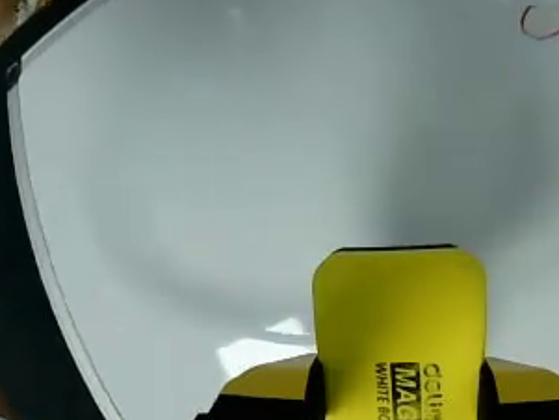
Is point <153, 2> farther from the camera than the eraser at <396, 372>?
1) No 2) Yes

2

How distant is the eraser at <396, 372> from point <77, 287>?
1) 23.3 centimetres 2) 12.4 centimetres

1

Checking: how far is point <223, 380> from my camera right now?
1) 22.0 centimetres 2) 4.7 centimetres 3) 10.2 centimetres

1

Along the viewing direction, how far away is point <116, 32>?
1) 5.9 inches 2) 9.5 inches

2

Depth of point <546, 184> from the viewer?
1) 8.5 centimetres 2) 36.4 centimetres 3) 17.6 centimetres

3

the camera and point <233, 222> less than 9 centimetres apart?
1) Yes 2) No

2

